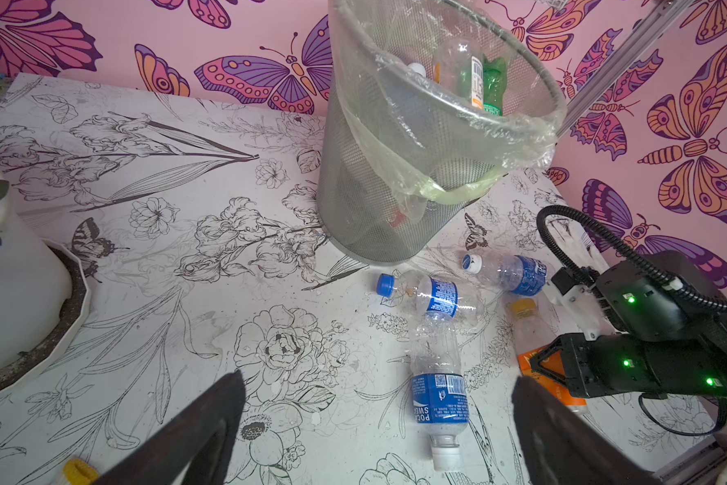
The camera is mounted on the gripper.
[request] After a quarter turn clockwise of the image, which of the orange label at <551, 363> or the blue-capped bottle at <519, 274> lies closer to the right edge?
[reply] the blue-capped bottle
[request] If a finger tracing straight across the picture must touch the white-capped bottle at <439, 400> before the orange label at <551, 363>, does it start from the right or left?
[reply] left
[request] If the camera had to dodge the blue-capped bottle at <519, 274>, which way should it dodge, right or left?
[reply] left
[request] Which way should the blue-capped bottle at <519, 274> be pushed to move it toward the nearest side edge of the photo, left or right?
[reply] right
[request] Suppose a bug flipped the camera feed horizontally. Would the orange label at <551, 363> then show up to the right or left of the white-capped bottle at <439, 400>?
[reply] left
